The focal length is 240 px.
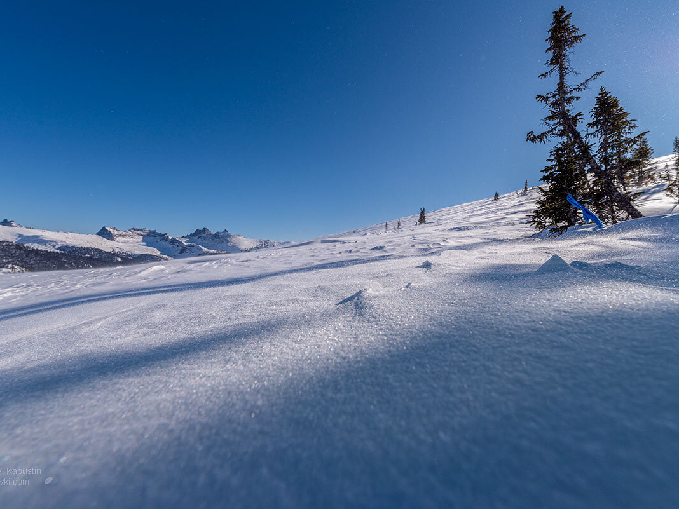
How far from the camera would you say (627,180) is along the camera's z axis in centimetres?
731

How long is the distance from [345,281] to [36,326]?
3863 millimetres

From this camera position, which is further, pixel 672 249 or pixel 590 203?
pixel 590 203

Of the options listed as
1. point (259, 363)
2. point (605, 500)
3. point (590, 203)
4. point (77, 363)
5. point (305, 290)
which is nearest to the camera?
point (605, 500)

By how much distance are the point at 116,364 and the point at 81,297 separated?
5646 mm

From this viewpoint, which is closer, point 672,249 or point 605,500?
point 605,500

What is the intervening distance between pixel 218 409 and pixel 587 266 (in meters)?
2.88

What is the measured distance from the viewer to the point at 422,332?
4.92ft

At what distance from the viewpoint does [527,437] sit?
81cm

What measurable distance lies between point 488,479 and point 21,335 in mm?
4348

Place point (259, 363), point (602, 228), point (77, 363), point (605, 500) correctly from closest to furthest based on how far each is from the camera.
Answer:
point (605, 500) < point (259, 363) < point (77, 363) < point (602, 228)

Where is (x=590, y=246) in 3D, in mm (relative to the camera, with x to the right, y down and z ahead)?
(3116, -83, 3066)

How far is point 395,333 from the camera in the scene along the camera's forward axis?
5.11 ft

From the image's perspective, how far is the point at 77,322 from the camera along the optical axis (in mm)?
2849

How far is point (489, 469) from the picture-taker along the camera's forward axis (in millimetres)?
746

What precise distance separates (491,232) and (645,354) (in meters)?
8.01

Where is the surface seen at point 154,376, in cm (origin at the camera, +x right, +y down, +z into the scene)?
(-108, 72, 139)

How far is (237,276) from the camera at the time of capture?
5.26m

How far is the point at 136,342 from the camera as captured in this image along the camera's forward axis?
1994 millimetres

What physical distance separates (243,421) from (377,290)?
176 cm

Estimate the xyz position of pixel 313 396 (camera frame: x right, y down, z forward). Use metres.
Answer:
(-0.12, 0.65, 1.10)

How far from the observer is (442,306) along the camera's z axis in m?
1.86

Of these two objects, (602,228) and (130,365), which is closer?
(130,365)
